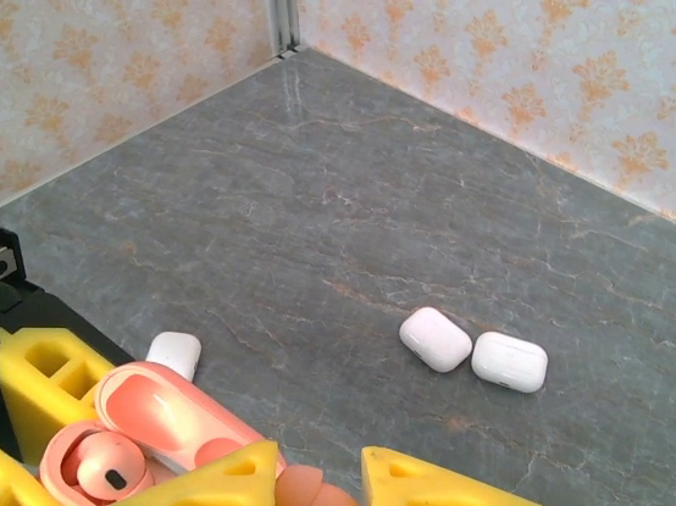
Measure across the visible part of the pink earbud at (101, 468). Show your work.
Physical size: about 1.9 cm
Edges: (67, 483), (141, 452)
Apparent size = sqrt((141 - 67)^2 + (483 - 452)^2) = 80 px
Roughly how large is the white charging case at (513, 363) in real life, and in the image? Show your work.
Physical size: about 6.0 cm
Edges: (473, 351), (545, 373)
Apparent size = sqrt((545 - 473)^2 + (373 - 351)^2) = 75 px
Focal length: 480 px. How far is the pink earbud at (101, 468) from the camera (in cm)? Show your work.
Distance = focal length * physical size / apparent size = 480 * 1.9 / 80 = 11.4 cm
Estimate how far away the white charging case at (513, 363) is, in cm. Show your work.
Distance = focal length * physical size / apparent size = 480 * 6.0 / 75 = 38.4 cm
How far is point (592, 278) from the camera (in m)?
0.467
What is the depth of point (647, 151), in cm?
51.1
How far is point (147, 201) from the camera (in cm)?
56.1
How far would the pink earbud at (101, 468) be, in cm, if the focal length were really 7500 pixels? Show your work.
Distance = focal length * physical size / apparent size = 7500 * 1.9 / 80 = 178.1 cm
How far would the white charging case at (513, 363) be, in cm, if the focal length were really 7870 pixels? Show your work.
Distance = focal length * physical size / apparent size = 7870 * 6.0 / 75 = 629.6 cm
